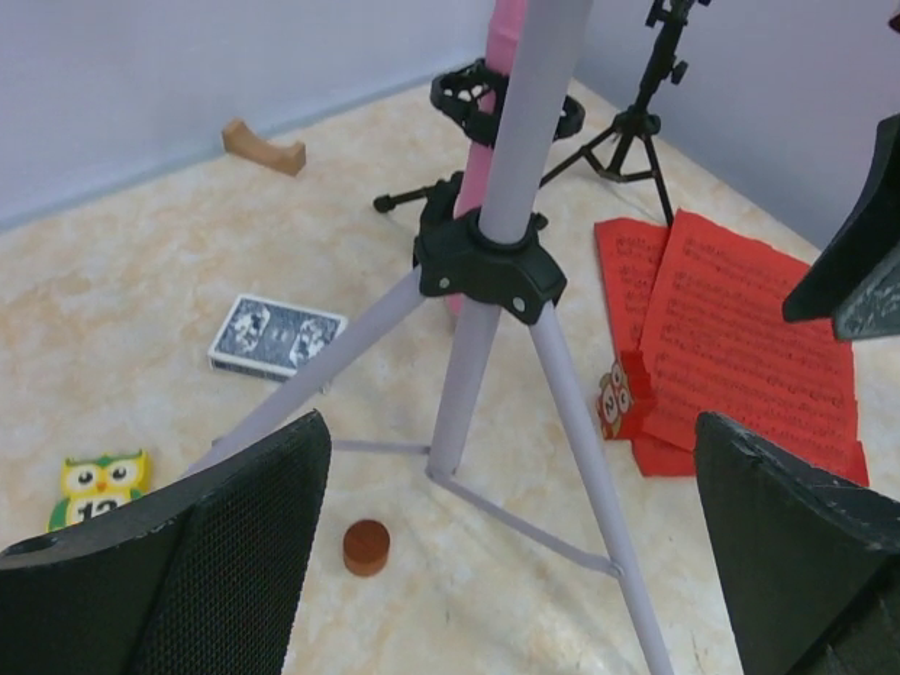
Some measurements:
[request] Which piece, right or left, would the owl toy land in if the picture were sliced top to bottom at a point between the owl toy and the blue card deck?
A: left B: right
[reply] A: left
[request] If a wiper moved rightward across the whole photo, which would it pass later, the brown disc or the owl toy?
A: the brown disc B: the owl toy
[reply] A: the brown disc
